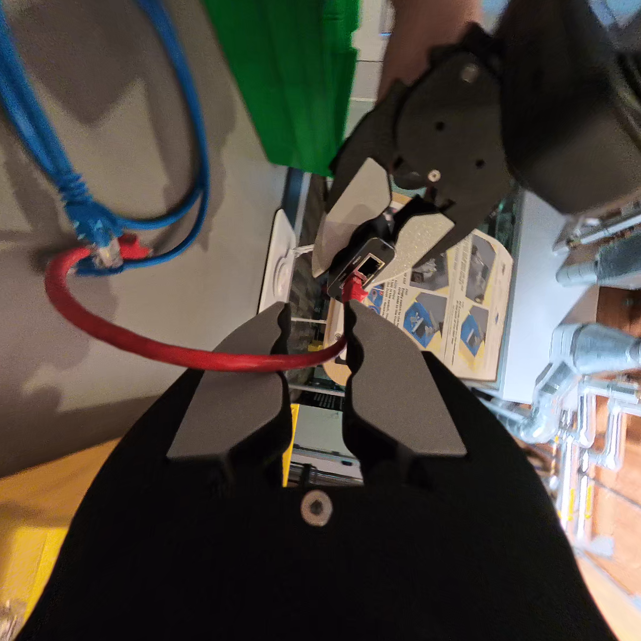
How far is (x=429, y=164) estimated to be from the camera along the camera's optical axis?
14.5 cm

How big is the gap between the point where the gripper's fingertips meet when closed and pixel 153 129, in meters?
0.178

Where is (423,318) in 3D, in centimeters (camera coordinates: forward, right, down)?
(47.7, 18.2, -0.3)

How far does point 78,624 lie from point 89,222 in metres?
0.135

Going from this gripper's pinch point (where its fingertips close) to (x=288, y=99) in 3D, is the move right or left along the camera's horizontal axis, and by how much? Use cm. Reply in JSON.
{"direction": "left", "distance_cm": 3.1}

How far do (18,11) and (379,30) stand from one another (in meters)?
3.612

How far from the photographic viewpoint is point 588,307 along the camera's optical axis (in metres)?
2.566

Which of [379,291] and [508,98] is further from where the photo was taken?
[379,291]

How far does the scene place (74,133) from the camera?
0.141 meters

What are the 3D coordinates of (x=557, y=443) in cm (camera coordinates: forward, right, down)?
(277.4, 244.3, 127.2)

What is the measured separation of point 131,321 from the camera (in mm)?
197

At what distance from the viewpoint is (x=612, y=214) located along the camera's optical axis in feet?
8.413

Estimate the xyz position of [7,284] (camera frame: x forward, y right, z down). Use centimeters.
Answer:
(12.4, -14.4, -1.7)

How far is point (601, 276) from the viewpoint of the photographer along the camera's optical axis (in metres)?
2.109

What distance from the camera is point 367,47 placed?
268.7 cm

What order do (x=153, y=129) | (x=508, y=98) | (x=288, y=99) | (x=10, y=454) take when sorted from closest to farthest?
(x=508, y=98) → (x=10, y=454) → (x=153, y=129) → (x=288, y=99)

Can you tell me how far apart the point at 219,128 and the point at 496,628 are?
0.350 m

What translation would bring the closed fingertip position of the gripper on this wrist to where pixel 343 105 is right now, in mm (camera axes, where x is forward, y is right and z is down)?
(259, 36, -315)

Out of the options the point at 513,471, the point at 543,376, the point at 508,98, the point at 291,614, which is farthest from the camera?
the point at 543,376

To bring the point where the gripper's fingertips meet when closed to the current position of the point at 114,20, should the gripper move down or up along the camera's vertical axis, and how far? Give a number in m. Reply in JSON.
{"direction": "up", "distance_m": 0.162}

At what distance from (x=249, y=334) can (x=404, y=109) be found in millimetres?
129

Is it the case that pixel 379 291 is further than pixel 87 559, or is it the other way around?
pixel 379 291

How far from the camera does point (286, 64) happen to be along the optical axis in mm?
242

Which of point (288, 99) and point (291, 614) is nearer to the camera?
point (291, 614)

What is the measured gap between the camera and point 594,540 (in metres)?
2.429

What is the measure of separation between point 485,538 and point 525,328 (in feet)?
10.595

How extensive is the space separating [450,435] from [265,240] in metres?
0.423
